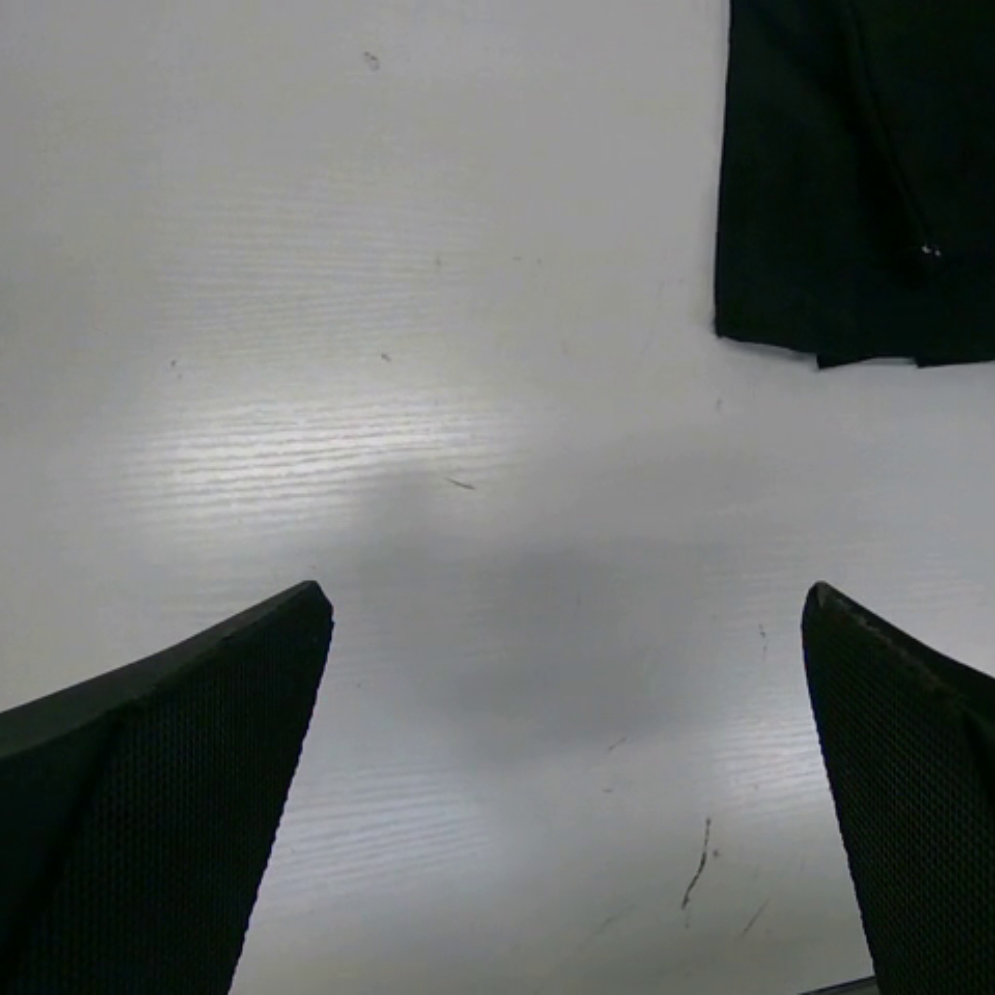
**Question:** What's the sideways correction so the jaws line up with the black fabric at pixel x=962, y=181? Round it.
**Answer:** Right by 0.17 m

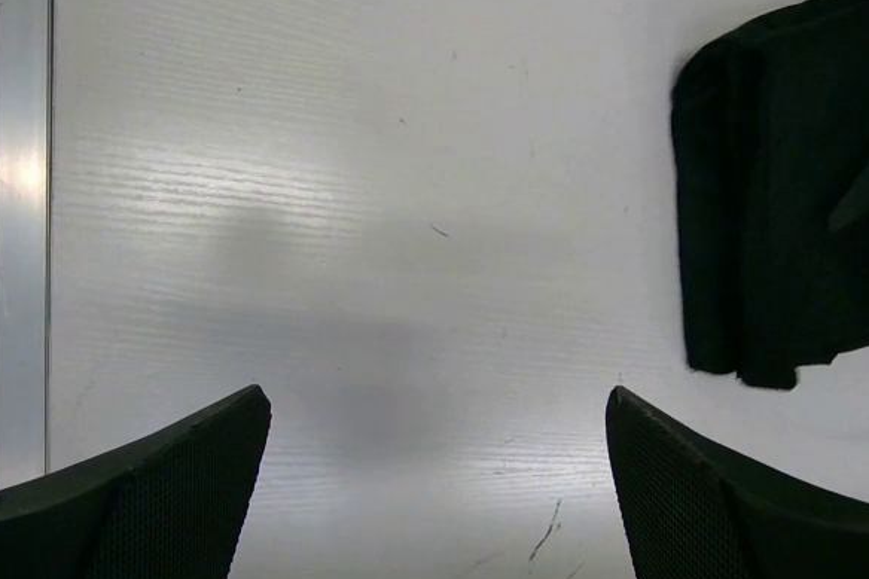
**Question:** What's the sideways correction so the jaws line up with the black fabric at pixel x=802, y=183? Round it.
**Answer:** Right by 0.20 m

